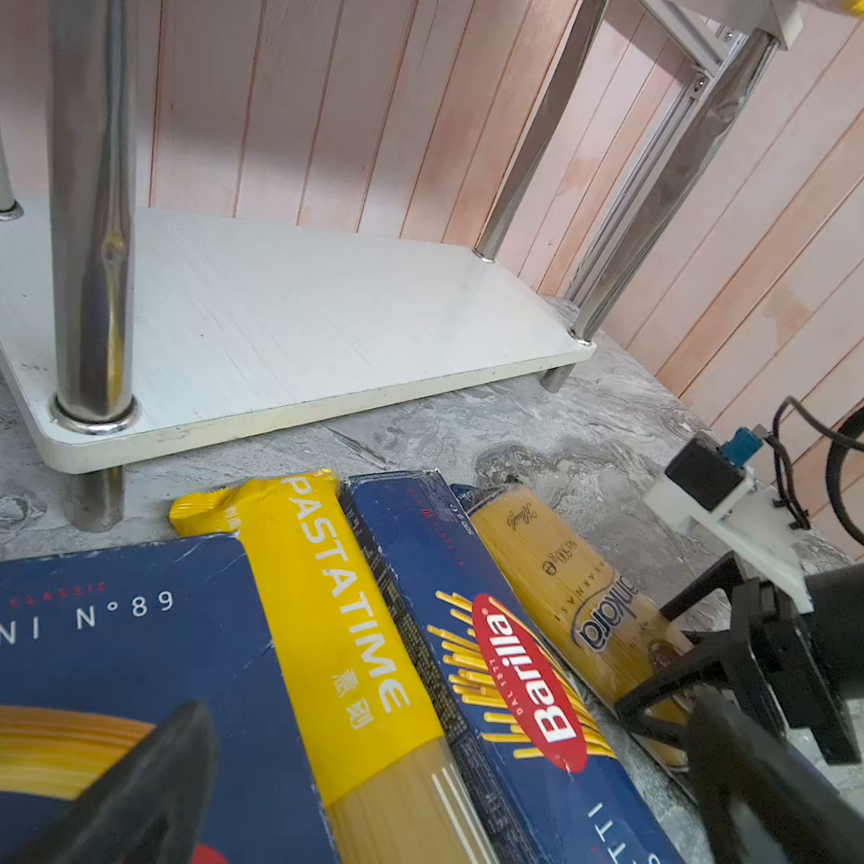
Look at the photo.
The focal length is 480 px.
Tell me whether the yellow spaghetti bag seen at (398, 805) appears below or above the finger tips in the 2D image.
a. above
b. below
b.
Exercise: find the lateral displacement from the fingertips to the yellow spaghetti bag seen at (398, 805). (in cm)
Left 1.7 cm.
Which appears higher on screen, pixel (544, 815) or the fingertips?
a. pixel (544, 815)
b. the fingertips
b.
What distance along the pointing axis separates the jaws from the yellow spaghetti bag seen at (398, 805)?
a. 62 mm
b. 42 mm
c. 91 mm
b.
